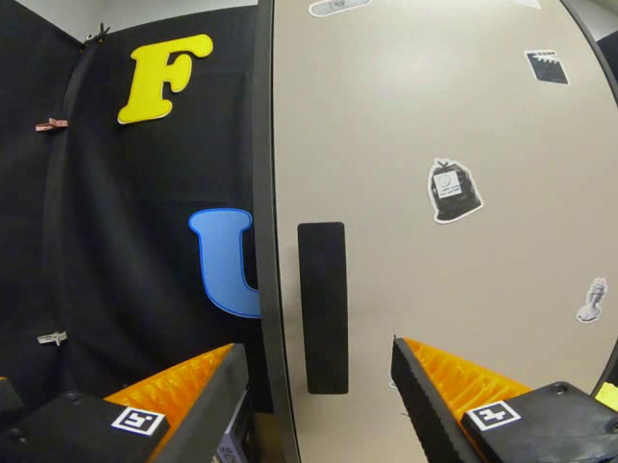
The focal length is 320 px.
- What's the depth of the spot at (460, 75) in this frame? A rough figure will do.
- Approx. 19 cm.
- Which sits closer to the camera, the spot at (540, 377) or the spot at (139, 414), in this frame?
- The spot at (139, 414).
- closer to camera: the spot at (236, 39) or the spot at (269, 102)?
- The spot at (269, 102).
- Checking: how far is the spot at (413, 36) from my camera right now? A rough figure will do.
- Approx. 20 cm.
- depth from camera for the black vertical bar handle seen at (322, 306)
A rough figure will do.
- Approx. 21 cm.
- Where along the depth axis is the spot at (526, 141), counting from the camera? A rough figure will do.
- Approx. 19 cm.
